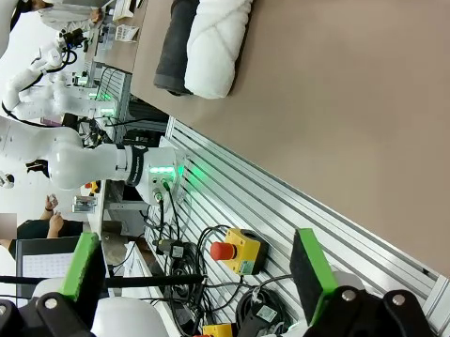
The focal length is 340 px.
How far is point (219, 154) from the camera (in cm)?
88.3
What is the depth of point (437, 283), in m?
0.344
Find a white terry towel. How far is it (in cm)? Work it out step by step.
Position in the image: (214, 43)
Endpoints: (192, 25), (242, 37)
Apparent size = sqrt((242 - 192)**2 + (37 - 25)**2) = 51 px
Physical size ~ 8.3 cm
Depth = focal length * physical size / apparent size = 340 * 8.3 / 51 = 55.3 cm
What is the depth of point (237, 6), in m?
0.495
